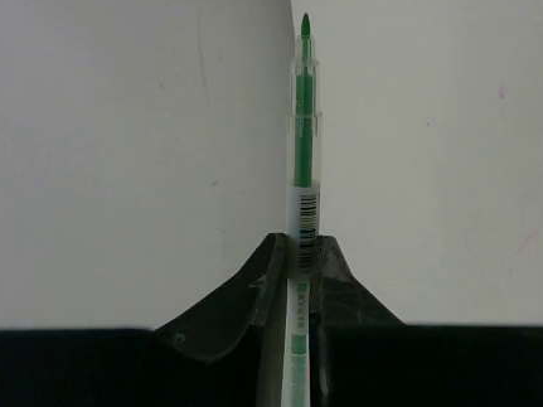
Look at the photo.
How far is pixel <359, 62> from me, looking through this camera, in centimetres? 52.0
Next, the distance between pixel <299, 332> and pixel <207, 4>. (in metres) 0.792
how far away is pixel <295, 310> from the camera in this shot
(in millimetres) 145
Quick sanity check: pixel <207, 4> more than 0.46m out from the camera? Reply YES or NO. YES
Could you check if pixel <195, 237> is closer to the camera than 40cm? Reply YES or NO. NO
